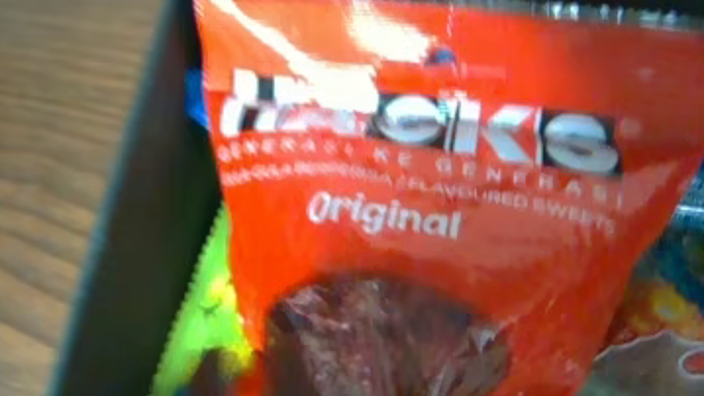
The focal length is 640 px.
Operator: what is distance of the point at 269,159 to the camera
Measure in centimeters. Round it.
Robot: 14
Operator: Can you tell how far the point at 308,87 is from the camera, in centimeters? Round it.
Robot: 14
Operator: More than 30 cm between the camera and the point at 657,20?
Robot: No
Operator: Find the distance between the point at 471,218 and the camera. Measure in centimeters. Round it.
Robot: 14
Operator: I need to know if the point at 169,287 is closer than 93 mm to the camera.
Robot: No
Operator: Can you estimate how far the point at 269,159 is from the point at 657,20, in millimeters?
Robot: 84
